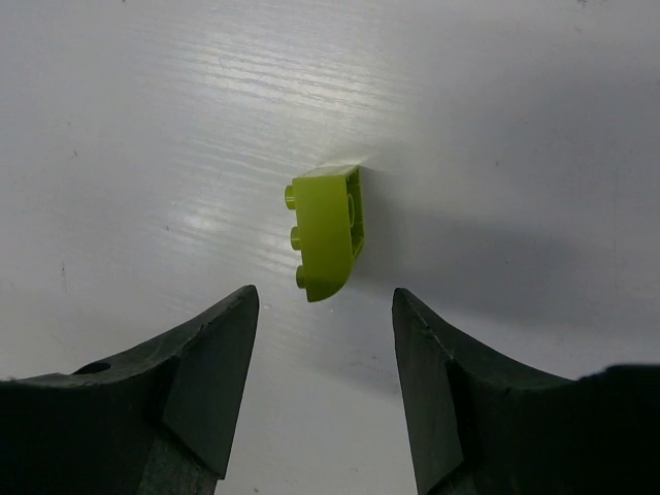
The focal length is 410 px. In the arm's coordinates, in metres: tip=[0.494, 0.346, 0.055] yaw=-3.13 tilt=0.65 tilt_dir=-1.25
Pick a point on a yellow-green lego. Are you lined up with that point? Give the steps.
Yellow-green lego: pixel (328, 232)
Going straight down, the gripper lands at: (323, 295)
Gap right in the image ~ 0.002 m
Gap up in the image ~ 0.024 m
Image right, in the arm's axes = (cos(yaw), sin(yaw)) = (cos(-3.13), sin(-3.13)) = (-1.000, -0.012)
Image up, in the arm's axes = (-sin(yaw), cos(yaw)) = (0.012, -1.000)
Move = gap right * image right + gap up * image up = 0.002 * (-1.000, -0.012) + 0.024 * (0.012, -1.000) = (-0.002, -0.024) m
Goal = tip + move = (0.494, 0.346) + (-0.002, -0.024) = (0.492, 0.322) m
Length of the move = sqrt((-0.002)**2 + (-0.024)**2) = 0.024 m
Lined up (within 0.02 m)? 0.024 >= 0.02, so no
